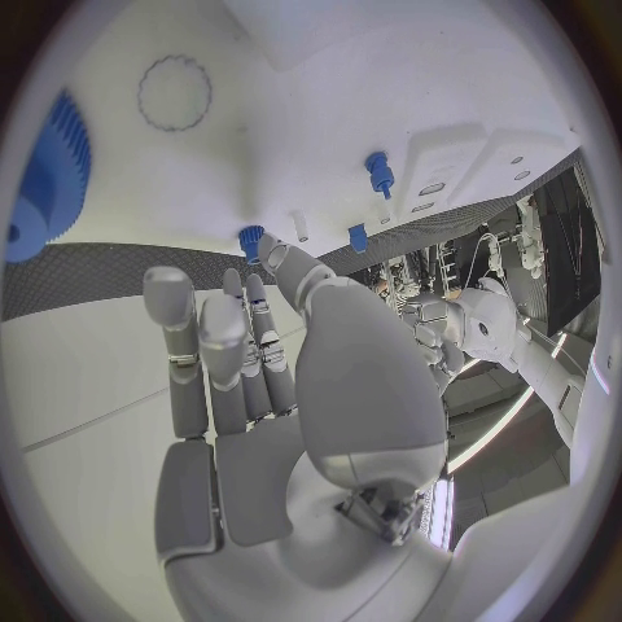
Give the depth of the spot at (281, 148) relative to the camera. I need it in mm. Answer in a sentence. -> The spot at (281, 148) has a depth from the camera of 65 millimetres.
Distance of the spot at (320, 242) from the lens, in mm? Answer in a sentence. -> From the viewpoint of this photo, the spot at (320, 242) is 208 millimetres away.
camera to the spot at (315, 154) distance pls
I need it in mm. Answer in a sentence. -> The spot at (315, 154) has a depth from the camera of 74 millimetres.
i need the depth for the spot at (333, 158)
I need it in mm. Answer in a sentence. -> As far as I can tell, the spot at (333, 158) is 79 millimetres from the camera.
